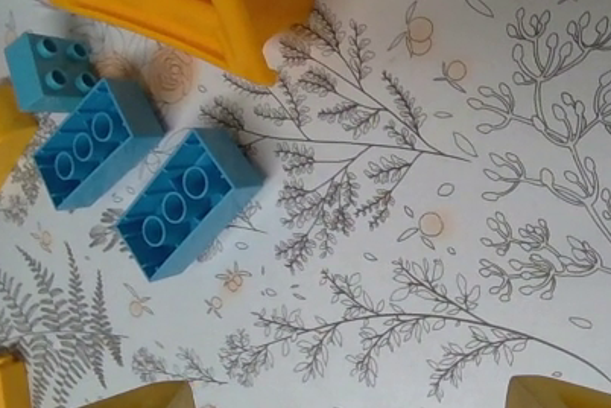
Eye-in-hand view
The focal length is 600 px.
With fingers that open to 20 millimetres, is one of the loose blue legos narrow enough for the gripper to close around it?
No.
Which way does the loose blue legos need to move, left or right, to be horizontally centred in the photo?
right
